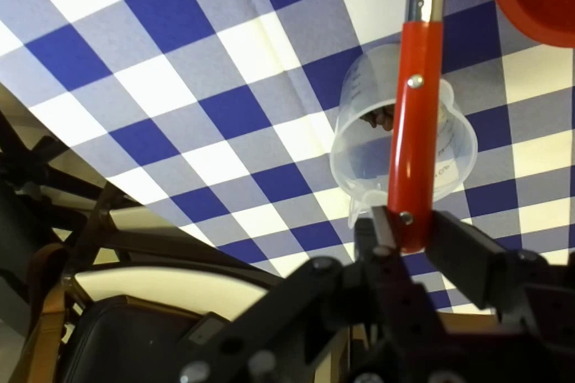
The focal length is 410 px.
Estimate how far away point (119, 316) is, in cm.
85.1
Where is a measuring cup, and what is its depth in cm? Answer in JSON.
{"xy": [357, 144], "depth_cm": 34.0}
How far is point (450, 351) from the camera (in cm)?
8.0
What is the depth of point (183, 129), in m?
0.335
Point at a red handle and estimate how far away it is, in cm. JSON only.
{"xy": [411, 183], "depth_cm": 15.7}
